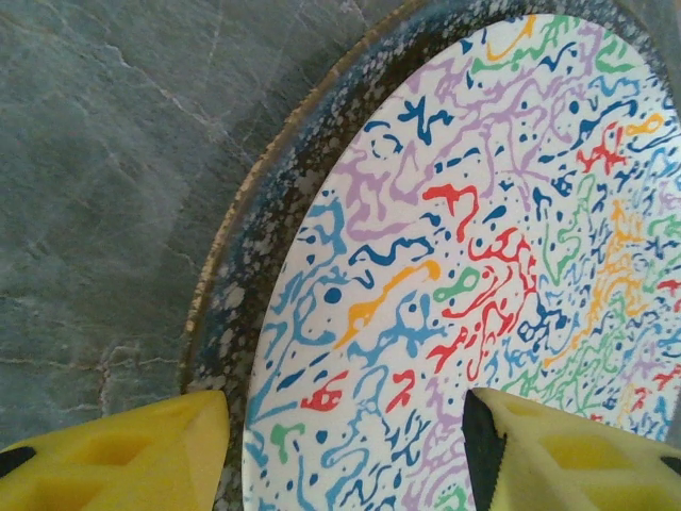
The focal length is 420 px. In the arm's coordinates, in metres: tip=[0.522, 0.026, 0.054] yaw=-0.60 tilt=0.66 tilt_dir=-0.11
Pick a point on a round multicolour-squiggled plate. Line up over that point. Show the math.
Round multicolour-squiggled plate: pixel (487, 240)
Where the gripper would land: (302, 382)
Offset right in the image ≈ 0.073 m
Offset up in the image ≈ 0.032 m
Image right, in the arm's axes = (cos(yaw), sin(yaw)) = (cos(-0.60), sin(-0.60)) = (0.825, -0.565)
Image up, in the arm's axes = (-sin(yaw), cos(yaw)) = (0.565, 0.825)
Move = offset right × image right + offset up × image up = 0.073 × (0.825, -0.565) + 0.032 × (0.565, 0.825) = (0.078, -0.015) m
Target = tip + move = (0.522, 0.026) + (0.078, -0.015) = (0.600, 0.011) m
Distance to move = √(0.078² + (-0.015)²) = 0.079 m
Lined up before moving (within 0.02 m)? 0.079 ≥ 0.02, so no
